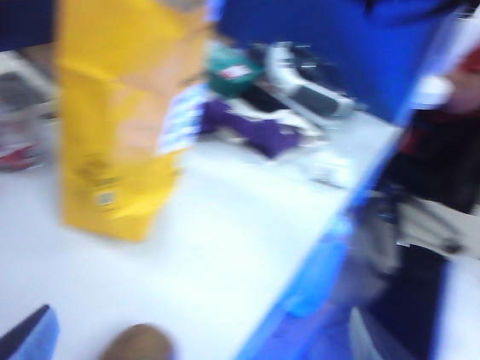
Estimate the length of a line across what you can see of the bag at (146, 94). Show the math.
True size ≈ 13.2 cm
Opposite edges: (60, 93), (203, 96)
Apparent size = √((203 − 60)² + (96 − 93)²) = 143 px
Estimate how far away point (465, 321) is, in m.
0.436
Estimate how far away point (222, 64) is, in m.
0.647
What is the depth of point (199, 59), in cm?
34.5
